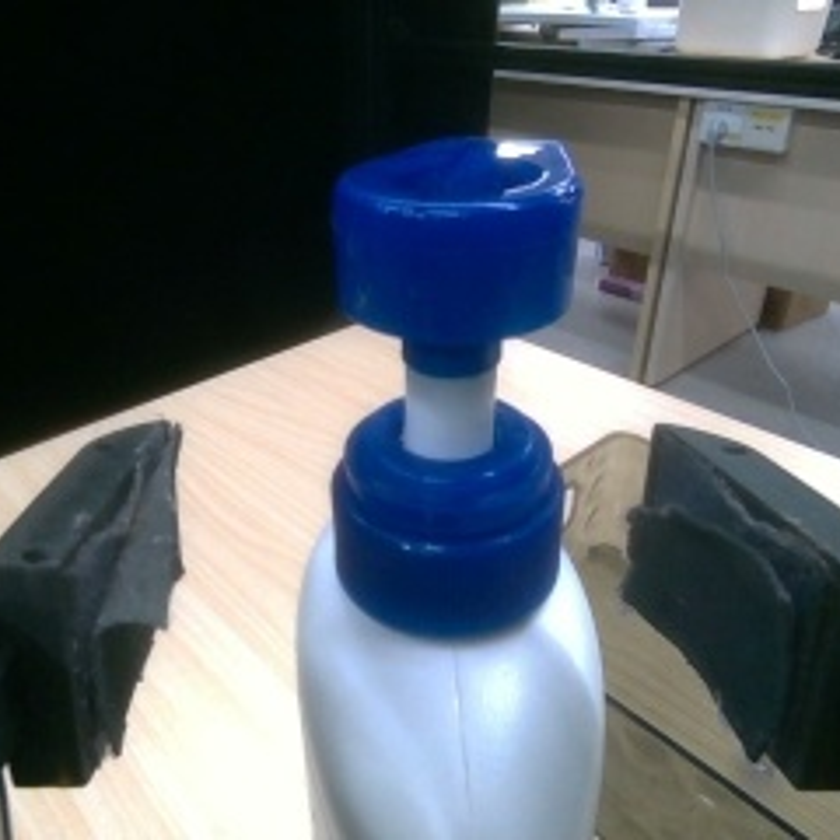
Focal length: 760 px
The width across the blue cap near (460, 208) works out to 27 millimeters.
Between the blue cap near (460, 208) and the bottle, the greater distance from the camera belongs to the bottle.
